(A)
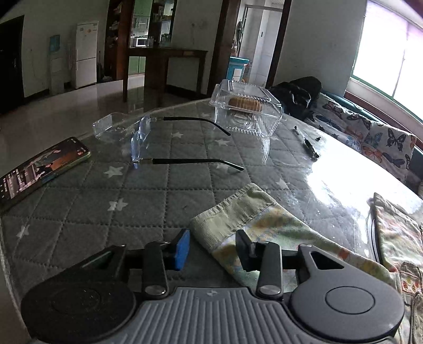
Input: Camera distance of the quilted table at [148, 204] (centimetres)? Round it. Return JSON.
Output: {"value_cm": 20}
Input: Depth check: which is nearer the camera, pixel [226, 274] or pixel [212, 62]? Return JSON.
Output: {"value": "pixel [226, 274]"}
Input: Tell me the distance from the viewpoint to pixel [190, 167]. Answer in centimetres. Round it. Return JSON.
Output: {"value_cm": 26}
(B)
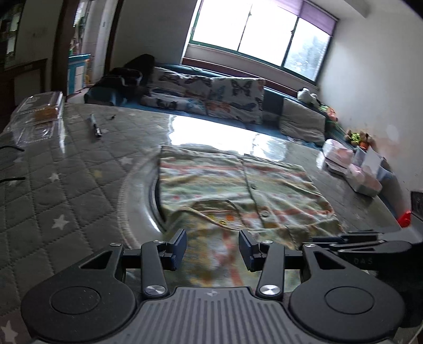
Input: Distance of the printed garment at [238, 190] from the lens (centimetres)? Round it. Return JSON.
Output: {"value_cm": 33}
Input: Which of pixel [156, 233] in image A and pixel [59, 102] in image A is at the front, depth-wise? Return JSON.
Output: {"value": "pixel [156, 233] in image A"}
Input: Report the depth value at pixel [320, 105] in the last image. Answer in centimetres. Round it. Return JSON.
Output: {"value_cm": 206}
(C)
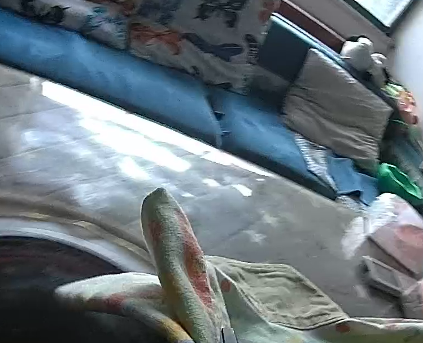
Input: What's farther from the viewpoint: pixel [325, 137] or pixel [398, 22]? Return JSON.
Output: {"value": "pixel [398, 22]"}
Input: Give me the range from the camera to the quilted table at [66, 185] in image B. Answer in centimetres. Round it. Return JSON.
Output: {"value_cm": 23}
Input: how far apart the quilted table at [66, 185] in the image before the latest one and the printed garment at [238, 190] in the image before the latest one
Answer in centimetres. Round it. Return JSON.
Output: {"value_cm": 28}
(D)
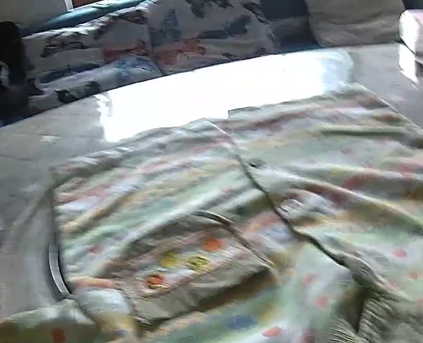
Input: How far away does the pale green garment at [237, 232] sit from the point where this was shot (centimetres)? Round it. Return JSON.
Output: {"value_cm": 26}
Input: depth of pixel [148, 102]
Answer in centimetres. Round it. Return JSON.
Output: {"value_cm": 50}
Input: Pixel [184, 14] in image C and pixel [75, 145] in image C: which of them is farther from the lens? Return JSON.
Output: {"value": "pixel [184, 14] in image C"}
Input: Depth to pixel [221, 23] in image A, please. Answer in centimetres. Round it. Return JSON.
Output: {"value_cm": 182}
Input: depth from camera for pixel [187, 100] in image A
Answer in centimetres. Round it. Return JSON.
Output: {"value_cm": 255}
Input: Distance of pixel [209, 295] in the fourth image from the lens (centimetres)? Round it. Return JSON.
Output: {"value_cm": 21}
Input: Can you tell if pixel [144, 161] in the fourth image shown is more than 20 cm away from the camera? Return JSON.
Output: {"value": true}
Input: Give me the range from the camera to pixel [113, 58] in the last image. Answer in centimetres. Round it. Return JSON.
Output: {"value_cm": 176}
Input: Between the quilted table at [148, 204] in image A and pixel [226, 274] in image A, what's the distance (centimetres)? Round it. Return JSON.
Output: {"value_cm": 11}
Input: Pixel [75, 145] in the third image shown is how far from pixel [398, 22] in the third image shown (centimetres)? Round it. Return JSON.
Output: {"value_cm": 310}
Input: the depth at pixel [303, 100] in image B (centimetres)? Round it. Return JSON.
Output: {"value_cm": 202}
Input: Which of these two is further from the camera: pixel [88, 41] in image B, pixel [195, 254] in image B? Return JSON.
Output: {"value": "pixel [88, 41] in image B"}
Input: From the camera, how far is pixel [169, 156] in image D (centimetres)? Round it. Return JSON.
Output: {"value_cm": 37}
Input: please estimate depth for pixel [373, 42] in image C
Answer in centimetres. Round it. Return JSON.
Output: {"value_cm": 278}
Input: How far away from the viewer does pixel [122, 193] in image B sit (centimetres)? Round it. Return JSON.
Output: {"value_cm": 26}
